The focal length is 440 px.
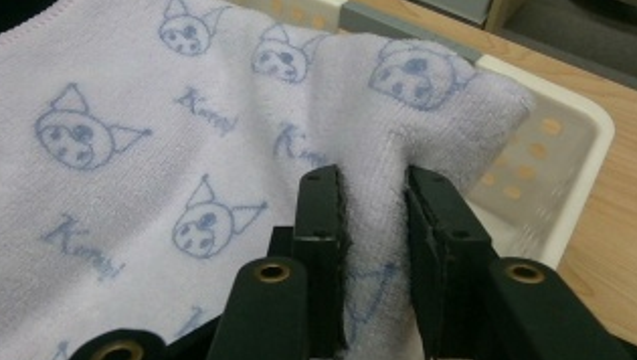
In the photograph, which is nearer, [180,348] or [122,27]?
[180,348]

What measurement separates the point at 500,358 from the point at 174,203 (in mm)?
85

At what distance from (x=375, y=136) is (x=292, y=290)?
0.045 m

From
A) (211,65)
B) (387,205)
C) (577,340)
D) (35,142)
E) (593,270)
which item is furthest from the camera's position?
(593,270)

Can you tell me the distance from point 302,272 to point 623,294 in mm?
219

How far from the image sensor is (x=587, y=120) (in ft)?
0.591

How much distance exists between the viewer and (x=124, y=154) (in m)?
0.119

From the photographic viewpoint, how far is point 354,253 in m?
0.091

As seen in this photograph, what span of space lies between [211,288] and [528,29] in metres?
1.585

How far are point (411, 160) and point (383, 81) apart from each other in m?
0.021

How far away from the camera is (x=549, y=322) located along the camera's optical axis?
2.27 inches

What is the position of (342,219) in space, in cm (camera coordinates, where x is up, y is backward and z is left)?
(-0.8, -9.1, -0.5)

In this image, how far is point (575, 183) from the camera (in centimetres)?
15.9

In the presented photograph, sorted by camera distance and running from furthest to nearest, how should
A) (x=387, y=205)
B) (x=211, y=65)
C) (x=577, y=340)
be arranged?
1. (x=211, y=65)
2. (x=387, y=205)
3. (x=577, y=340)

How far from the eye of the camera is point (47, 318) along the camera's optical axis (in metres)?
0.102

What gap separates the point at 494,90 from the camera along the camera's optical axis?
97 mm

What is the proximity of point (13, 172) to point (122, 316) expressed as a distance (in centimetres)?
4.6

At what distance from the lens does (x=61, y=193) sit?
0.110 m

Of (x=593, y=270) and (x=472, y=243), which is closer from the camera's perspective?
(x=472, y=243)

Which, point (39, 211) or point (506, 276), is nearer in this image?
point (506, 276)

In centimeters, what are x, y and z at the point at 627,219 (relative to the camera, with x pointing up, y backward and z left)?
(-2.3, -24.5, -17.7)

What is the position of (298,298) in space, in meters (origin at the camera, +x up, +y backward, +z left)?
(-0.017, -0.063, 0.003)

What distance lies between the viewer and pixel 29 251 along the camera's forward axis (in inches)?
4.07
